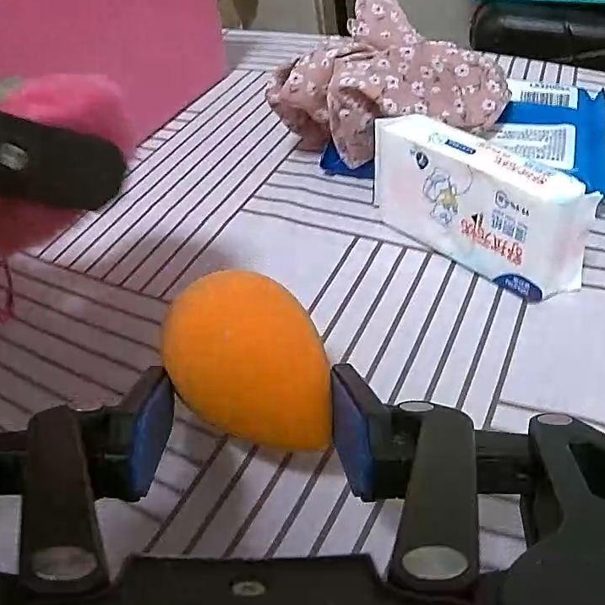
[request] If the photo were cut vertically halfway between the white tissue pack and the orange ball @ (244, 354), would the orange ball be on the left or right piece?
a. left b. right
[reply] a. left
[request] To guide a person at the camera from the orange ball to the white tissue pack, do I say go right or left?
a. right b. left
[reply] a. right
